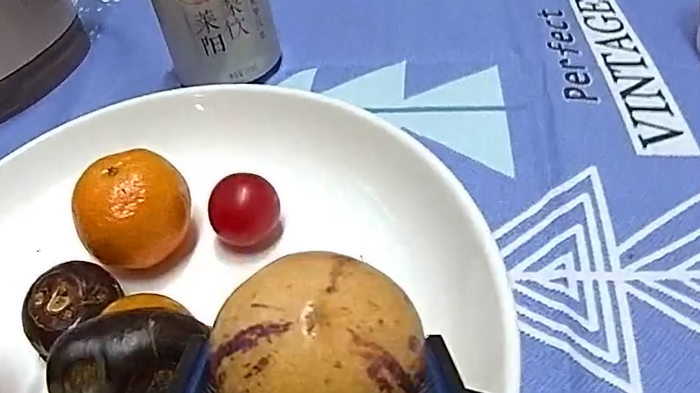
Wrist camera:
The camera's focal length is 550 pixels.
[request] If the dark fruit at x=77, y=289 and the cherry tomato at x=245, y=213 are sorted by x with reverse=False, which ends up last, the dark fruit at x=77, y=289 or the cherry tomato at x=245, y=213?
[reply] the cherry tomato
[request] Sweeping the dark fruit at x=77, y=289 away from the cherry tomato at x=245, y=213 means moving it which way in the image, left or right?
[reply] left
